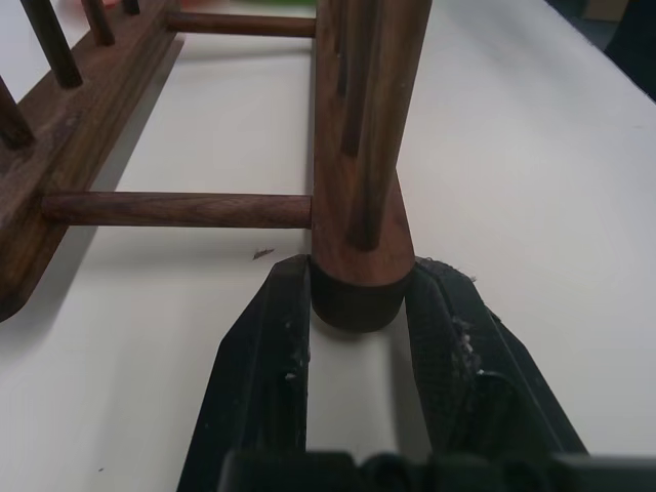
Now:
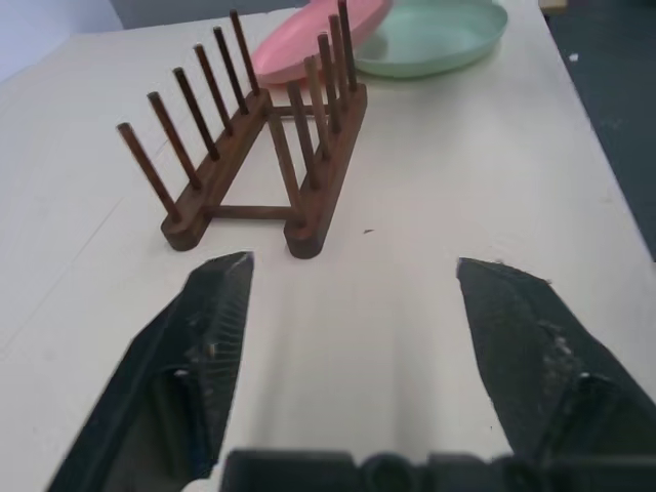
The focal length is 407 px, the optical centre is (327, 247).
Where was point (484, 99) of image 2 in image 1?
hidden
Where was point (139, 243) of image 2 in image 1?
out of view
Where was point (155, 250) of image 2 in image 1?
out of view
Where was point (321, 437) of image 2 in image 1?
out of view
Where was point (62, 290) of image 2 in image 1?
out of view
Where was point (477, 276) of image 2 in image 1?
on the gripper
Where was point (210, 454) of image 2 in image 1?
on the gripper
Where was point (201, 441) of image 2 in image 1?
on the gripper
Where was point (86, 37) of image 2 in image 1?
out of view
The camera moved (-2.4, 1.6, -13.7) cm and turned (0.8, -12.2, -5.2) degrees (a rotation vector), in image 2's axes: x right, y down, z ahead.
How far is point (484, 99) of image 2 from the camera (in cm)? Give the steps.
Match in image 1: hidden, so can't triangulate
Depth by eye ≈ 37.5 cm
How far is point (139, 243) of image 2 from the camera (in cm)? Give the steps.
Match in image 1: out of view, so can't triangulate
Depth by eye ≈ 32.2 cm
